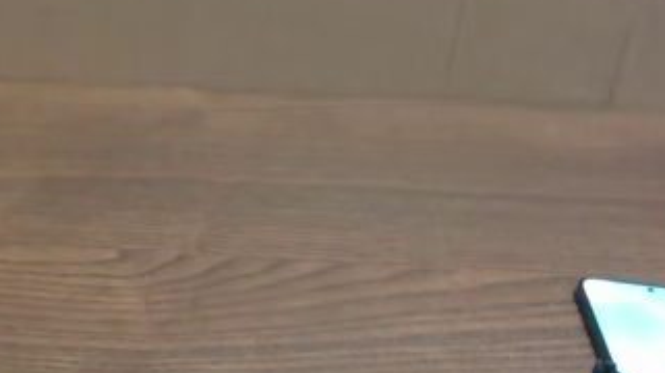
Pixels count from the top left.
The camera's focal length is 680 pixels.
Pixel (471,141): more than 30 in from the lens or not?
No
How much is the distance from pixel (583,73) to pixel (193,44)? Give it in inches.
13.7
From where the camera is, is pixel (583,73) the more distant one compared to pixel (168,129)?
Yes
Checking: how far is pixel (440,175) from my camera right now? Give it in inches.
20.2
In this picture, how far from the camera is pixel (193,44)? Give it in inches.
23.4
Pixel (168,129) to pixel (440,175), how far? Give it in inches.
8.4
